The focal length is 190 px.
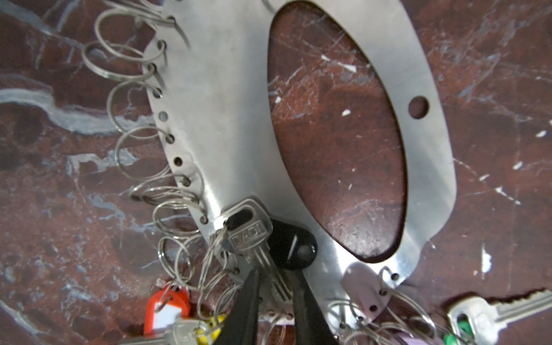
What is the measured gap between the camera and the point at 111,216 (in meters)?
0.100

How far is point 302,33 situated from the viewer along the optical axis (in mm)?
82

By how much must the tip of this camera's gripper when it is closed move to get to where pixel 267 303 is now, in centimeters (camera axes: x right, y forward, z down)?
(-0.3, 0.1, 0.9)

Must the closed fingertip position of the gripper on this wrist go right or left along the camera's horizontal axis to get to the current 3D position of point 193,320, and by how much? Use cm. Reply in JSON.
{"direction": "left", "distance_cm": 4.3}

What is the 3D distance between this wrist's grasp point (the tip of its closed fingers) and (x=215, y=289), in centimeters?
3.4

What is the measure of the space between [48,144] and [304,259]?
0.443 ft

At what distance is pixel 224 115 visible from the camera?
89 millimetres

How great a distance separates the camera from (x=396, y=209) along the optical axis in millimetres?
93

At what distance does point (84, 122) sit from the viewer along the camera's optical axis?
9.2cm

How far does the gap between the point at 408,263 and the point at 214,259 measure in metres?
0.098

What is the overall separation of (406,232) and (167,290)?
125 millimetres

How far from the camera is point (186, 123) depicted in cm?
9.0

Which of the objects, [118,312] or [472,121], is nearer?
[472,121]

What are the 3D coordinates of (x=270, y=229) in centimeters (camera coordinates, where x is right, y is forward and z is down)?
(-0.2, 9.0, 2.5)

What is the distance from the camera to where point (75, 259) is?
4.13 inches

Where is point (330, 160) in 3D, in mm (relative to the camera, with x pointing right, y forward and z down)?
(26, 90, -5)

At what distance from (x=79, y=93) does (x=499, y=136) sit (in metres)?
0.192

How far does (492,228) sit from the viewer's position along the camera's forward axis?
0.302ft

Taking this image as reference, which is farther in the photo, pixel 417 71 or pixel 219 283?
pixel 219 283

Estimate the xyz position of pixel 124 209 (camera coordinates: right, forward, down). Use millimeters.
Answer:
(-77, 99, 18)

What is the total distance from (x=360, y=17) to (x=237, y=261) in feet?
0.376

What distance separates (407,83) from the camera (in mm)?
83

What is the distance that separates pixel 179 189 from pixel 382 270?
0.355ft

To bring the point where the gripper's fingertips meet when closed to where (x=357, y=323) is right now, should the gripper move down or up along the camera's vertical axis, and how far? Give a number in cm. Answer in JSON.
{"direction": "down", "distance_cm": 2.4}
